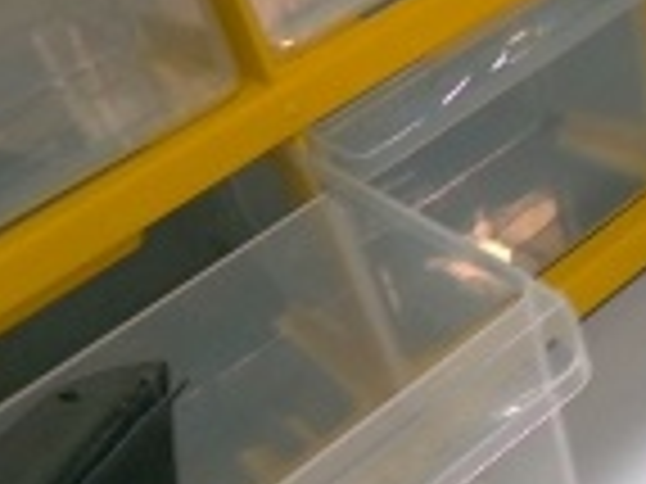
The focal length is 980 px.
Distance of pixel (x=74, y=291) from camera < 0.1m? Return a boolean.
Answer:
False
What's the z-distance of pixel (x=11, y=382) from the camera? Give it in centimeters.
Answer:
I'd estimate 21.9cm.
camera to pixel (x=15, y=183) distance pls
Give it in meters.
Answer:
Looks like 0.202m.
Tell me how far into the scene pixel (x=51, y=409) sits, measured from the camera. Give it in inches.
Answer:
Roughly 3.6in from the viewpoint.
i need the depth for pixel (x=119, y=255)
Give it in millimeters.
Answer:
The depth is 217mm.
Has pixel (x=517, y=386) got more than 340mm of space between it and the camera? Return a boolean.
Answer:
False
